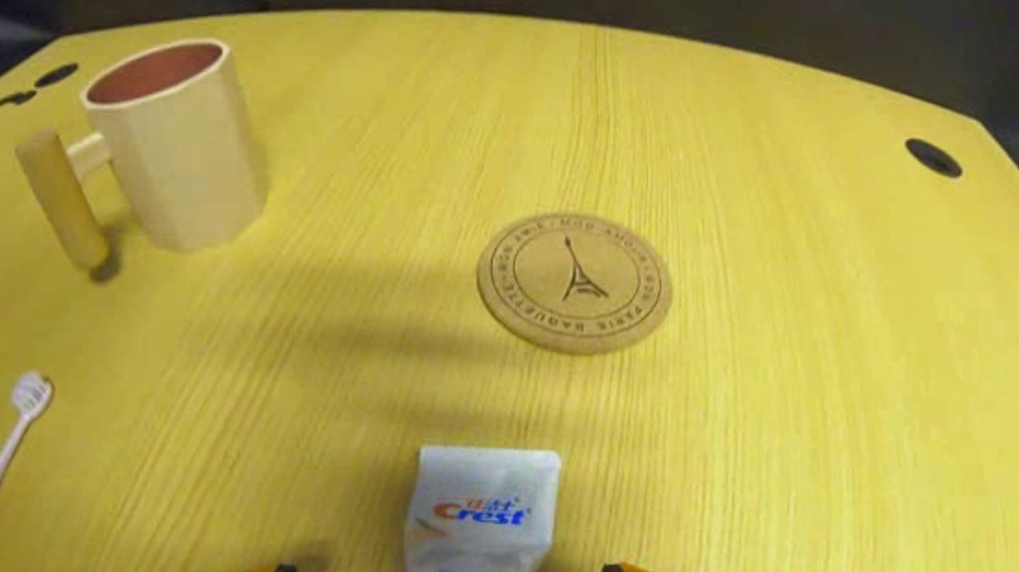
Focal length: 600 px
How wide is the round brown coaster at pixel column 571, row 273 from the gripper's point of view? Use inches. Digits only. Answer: 3.5
